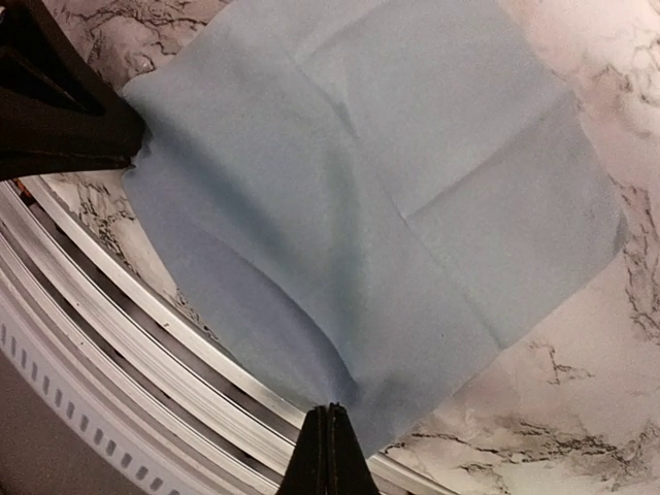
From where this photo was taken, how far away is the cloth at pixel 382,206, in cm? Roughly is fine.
10 cm

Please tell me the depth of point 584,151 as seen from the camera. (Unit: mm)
84 mm

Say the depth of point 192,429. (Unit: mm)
134 mm

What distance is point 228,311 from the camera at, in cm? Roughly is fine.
11 cm

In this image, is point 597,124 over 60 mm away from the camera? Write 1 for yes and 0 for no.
1

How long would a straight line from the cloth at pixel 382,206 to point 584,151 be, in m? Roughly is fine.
0.07 m

